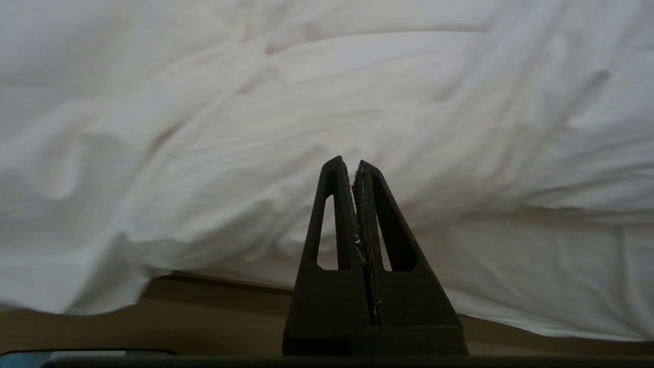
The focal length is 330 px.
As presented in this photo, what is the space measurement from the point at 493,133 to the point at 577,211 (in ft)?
0.345

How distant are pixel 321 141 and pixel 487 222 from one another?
0.646ft

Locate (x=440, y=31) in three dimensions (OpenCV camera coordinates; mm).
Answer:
(102, -139, 300)

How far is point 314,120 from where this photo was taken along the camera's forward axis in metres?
0.208

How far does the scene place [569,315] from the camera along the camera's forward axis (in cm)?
37.8

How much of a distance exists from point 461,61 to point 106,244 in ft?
0.939

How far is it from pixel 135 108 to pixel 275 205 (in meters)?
0.138

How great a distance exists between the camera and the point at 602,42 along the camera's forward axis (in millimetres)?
190

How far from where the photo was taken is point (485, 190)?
0.203 m

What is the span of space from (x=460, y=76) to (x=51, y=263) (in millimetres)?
329

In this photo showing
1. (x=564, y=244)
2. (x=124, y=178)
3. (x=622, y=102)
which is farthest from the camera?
(x=564, y=244)

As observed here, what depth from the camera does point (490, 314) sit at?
407 millimetres

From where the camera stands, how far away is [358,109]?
20.8 cm

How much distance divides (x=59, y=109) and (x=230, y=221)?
6.40 inches

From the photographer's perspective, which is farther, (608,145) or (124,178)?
(124,178)

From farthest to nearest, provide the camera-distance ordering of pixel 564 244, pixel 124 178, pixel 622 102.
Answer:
1. pixel 564 244
2. pixel 124 178
3. pixel 622 102

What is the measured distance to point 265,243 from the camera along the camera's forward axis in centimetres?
21.8

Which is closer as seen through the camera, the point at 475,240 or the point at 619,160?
the point at 619,160

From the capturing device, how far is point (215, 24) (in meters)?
0.292

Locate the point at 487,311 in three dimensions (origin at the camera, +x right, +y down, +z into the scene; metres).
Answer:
(0.193, 0.155, 0.401)

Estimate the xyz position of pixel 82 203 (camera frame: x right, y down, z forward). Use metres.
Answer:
(-0.179, 0.014, 0.239)

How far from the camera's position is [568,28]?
198mm

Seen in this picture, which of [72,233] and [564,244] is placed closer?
[72,233]
